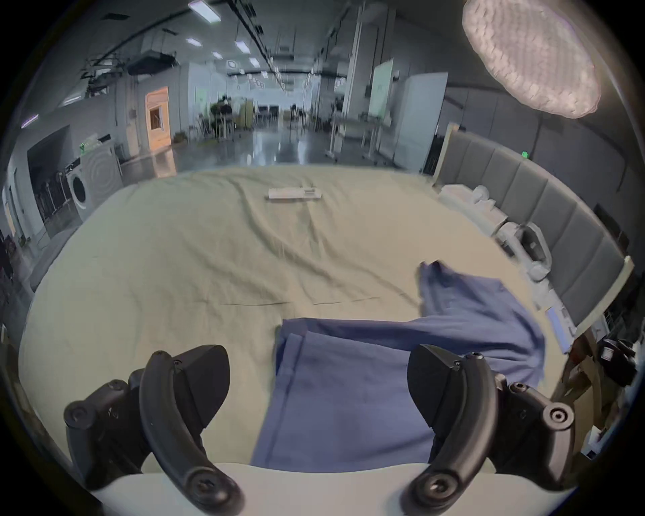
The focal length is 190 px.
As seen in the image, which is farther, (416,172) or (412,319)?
(416,172)

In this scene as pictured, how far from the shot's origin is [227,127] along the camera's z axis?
4074 millimetres

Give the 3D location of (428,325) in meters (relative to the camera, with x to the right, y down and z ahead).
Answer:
(0.159, 0.100, 0.250)

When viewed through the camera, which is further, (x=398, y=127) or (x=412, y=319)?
(x=398, y=127)

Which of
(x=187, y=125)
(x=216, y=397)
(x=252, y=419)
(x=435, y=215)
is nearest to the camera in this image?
(x=216, y=397)

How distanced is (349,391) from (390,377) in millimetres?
56

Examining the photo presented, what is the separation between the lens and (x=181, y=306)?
235 mm

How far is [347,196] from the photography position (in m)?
0.582

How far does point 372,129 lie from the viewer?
267.6 cm

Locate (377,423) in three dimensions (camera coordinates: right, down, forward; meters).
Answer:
(0.061, 0.184, 0.156)

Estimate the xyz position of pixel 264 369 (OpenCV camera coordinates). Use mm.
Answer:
(-69, 131, 195)

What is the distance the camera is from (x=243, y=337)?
0.221m

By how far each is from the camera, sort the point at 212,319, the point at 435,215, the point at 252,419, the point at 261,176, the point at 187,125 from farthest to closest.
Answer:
the point at 187,125, the point at 261,176, the point at 435,215, the point at 212,319, the point at 252,419

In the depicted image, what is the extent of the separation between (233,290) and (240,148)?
4.116 metres

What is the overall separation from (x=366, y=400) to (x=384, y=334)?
0.306 ft

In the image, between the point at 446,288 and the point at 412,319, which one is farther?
the point at 446,288

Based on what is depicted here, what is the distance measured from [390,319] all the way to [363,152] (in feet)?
13.933

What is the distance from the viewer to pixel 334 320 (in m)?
0.250

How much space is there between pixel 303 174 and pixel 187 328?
66.5 centimetres

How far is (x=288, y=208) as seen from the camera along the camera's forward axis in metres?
0.481

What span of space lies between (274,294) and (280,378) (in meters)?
0.127

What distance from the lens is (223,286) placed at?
0.905 feet

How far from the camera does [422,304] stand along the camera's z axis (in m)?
0.293
